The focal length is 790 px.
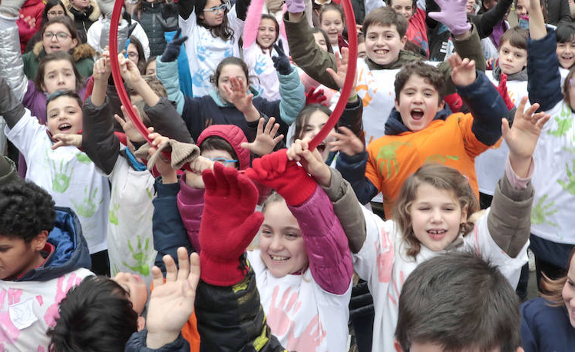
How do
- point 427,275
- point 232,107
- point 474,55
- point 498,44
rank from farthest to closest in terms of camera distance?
point 498,44, point 232,107, point 474,55, point 427,275

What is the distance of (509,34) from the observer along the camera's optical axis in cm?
533

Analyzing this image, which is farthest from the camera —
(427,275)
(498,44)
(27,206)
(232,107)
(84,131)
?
(498,44)

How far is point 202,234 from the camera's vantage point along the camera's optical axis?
1.92 meters

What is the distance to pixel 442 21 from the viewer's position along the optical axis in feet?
13.0

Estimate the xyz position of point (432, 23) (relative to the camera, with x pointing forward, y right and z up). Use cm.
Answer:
(716, 134, 141)

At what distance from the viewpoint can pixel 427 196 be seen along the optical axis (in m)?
2.73

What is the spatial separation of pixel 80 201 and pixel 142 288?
1.66 meters

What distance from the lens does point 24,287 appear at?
2691mm

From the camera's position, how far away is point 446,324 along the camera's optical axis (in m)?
1.70

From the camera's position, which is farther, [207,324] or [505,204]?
[505,204]

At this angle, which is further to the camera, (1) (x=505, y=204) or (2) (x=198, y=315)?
(1) (x=505, y=204)

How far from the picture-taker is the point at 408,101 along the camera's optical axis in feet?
12.2

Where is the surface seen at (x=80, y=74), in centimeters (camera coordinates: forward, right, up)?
(548, -142, 70)

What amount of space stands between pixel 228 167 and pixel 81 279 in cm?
106

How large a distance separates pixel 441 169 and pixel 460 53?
1.45 metres

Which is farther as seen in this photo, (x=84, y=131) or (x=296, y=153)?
(x=84, y=131)

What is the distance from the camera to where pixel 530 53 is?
365cm

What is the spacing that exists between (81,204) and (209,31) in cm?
304

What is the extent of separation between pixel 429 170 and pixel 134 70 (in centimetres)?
117

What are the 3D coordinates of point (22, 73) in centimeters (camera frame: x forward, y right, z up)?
(519, -171, 67)

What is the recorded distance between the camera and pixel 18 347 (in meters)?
2.65

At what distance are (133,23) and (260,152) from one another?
214 inches
